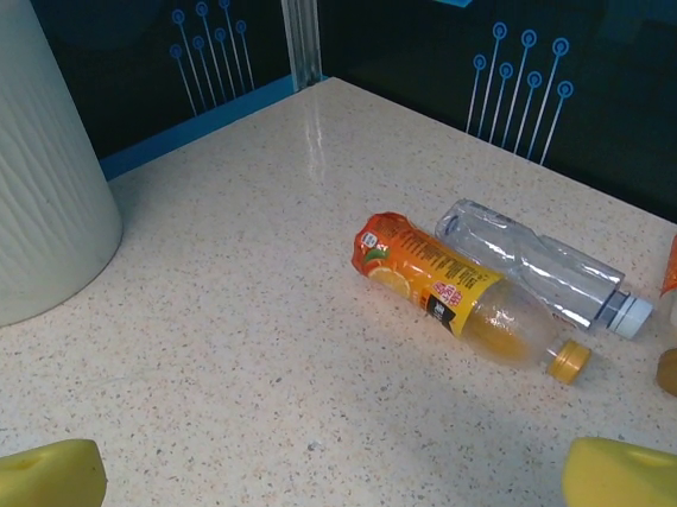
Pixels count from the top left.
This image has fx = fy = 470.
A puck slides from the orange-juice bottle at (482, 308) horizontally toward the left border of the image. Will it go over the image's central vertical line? yes
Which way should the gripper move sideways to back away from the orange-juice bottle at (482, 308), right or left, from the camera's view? left
